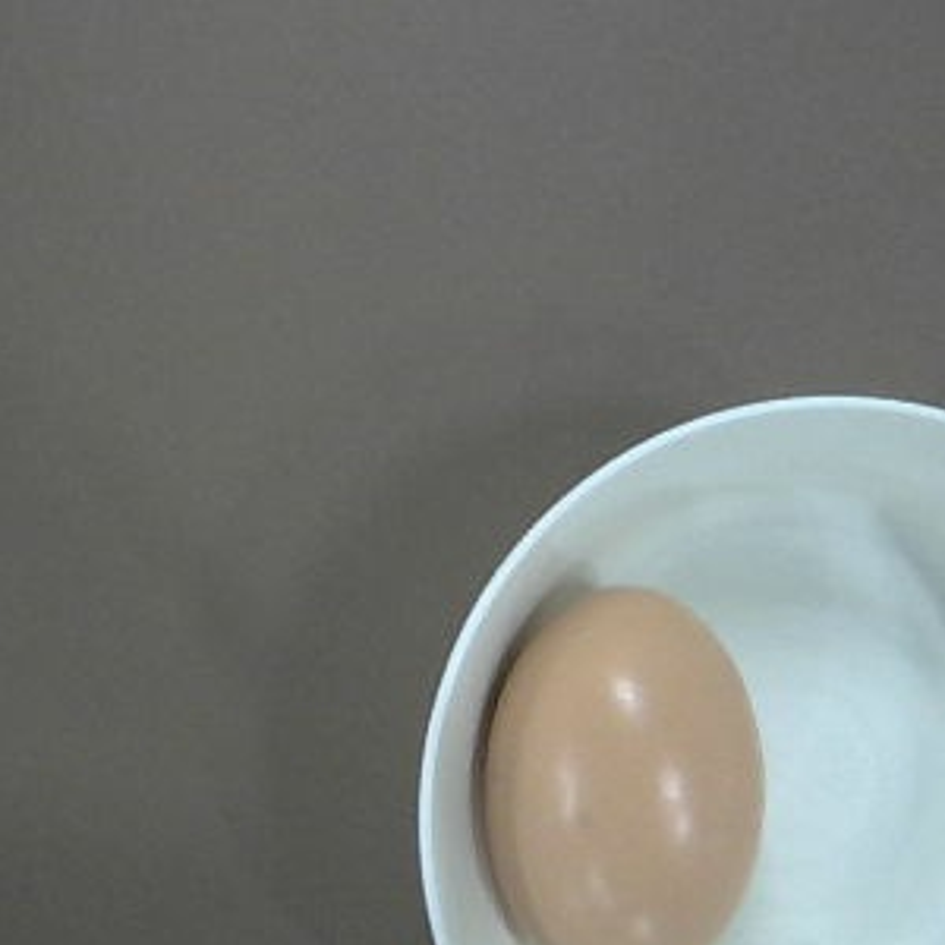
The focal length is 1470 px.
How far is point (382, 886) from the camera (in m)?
0.247
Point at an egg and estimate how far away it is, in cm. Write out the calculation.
Position in the image: (618, 792)
Edge pixels: (480, 778), (760, 796)
Span in pixels = √((760 − 480)² + (796 − 778)²) = 281 px
Physical span ≈ 4.1 cm
Distance from the camera = focal length × physical span ÷ span in pixels = 1470 × 4.1 ÷ 281 = 21.4 cm
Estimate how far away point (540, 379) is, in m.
0.258
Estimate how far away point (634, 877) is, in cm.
21.0
